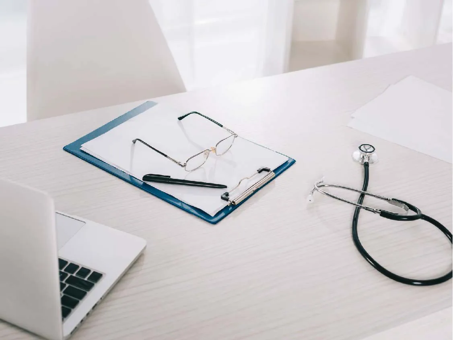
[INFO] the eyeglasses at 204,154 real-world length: 0.18 metres
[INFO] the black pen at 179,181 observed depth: 1.23 metres
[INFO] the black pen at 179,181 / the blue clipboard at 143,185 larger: the blue clipboard
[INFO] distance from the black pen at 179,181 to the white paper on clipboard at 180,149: 0.10 metres
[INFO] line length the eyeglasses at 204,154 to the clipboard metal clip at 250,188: 0.13 metres
